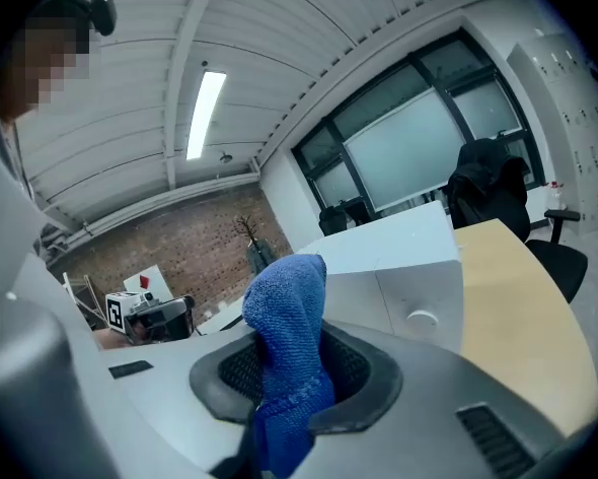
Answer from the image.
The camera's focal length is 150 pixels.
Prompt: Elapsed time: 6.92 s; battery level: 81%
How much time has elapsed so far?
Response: 6.92 s have elapsed.

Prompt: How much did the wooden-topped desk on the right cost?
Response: Can't tell from the photo.

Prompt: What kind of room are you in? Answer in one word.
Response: Office

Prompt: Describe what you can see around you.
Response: A blue cloth is held up close in front of me, between dark gripper parts. Behind it are a white boxy object, a light wooden tabletop and a black chair with a dark garment over it. Further back there is a brick wall, a wide dark-framed window and a white ceiling with a long bright light.

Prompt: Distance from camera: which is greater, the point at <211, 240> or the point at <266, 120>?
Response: the point at <211, 240>

